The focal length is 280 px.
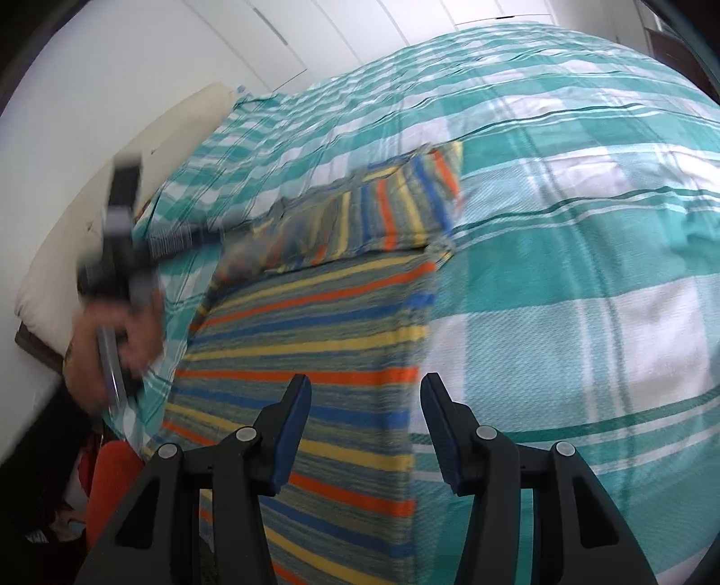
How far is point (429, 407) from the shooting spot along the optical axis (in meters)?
0.099

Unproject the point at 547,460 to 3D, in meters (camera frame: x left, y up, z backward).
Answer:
(-0.054, -0.044, -0.061)

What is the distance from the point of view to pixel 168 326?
469 millimetres

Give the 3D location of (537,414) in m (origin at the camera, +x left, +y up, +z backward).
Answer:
(-0.091, -0.054, -0.119)

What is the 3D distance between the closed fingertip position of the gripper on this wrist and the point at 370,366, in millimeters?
62

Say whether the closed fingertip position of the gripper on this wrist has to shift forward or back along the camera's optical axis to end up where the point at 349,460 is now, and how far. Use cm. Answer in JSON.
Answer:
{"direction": "forward", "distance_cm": 3.3}

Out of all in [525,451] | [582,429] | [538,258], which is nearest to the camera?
[525,451]

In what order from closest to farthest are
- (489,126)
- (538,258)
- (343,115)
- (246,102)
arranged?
(538,258), (489,126), (343,115), (246,102)

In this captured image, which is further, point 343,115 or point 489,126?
point 343,115

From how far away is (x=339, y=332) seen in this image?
0.225m

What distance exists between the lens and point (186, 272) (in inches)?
21.72

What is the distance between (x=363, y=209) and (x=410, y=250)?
0.106 m

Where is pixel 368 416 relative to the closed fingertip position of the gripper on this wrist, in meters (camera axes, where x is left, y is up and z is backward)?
(-0.002, -0.031, -0.043)

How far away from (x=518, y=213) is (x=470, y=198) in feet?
0.169

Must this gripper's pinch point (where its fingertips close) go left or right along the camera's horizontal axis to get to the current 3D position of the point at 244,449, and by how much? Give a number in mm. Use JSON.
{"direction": "left", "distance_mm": 35}

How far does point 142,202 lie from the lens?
744 mm

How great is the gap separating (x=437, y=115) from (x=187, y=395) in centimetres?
53.2

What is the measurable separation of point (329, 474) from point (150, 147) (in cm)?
132.9

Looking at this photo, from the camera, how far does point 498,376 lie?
0.142 metres

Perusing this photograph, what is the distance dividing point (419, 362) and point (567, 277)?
0.373 feet

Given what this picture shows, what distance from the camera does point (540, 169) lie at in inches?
7.72

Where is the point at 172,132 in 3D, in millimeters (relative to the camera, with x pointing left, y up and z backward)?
(856, 799, -838)

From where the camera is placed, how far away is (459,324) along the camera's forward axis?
17.3 cm

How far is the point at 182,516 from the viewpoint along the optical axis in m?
0.044

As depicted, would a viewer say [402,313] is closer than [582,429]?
No

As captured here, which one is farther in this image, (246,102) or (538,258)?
(246,102)

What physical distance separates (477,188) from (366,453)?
23.8 cm
